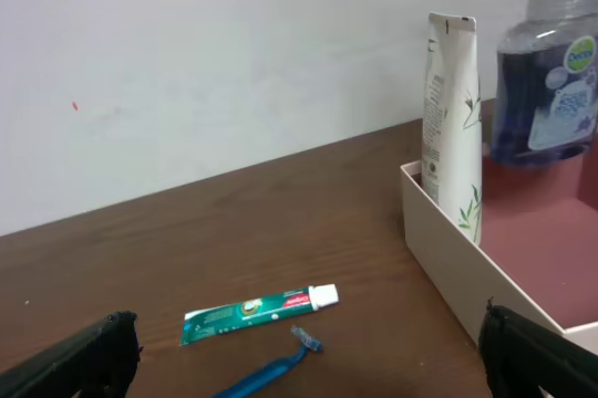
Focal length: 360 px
Suppose the image is mirrored across its horizontal midline. Is the white tube then right or left of centre?
right
After a pan to centre the toothpaste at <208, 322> that goes twice as far as needed, on which side of centre does the toothpaste end up, left or right?
right
If I exchange the positions of the white tube and the toothpaste, which way does the white tube travel in this photo, left or right?
left
Trimming the image upward from its lower edge, which of the toothpaste or the white tube is the last to be trimmed off?
the white tube
If y increases upward from the bottom of the image, is the y of the toothpaste minus the y of the soap bottle at <556, 49> positive or negative?
negative
